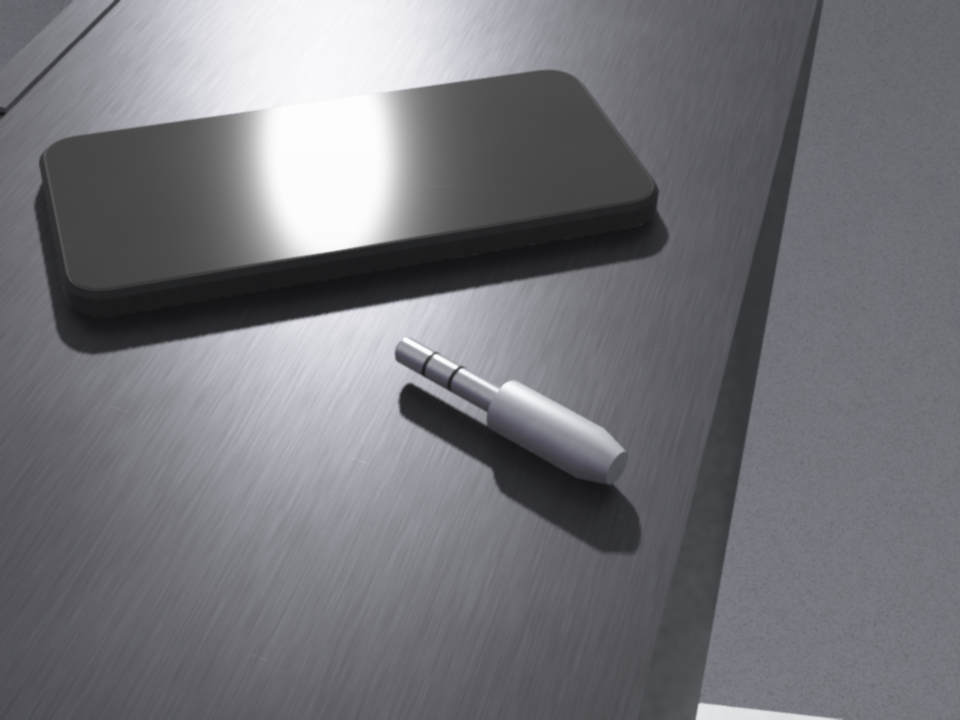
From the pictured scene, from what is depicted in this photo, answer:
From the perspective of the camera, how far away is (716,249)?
39.9cm

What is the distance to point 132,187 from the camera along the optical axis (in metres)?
0.400

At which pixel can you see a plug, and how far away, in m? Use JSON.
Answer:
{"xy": [524, 416], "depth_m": 0.332}

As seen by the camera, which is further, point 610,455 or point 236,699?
point 610,455

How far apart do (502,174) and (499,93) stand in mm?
42

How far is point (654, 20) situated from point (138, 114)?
0.541 ft

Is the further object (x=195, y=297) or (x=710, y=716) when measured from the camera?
(x=710, y=716)

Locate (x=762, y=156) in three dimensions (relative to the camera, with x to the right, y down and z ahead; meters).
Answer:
(0.078, -0.056, 0.434)

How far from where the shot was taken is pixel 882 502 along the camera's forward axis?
229.4 centimetres

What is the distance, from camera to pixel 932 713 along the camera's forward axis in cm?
200.0

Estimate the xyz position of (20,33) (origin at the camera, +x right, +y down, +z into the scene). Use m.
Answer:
(-0.980, -0.696, 3.330)

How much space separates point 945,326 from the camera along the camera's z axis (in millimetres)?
2620

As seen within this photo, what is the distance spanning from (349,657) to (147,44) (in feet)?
0.814

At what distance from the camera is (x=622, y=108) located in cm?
45.2

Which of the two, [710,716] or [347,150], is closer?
[347,150]

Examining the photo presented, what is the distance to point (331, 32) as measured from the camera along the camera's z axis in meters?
0.483

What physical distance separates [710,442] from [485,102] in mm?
128

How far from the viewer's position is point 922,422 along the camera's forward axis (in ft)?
7.979
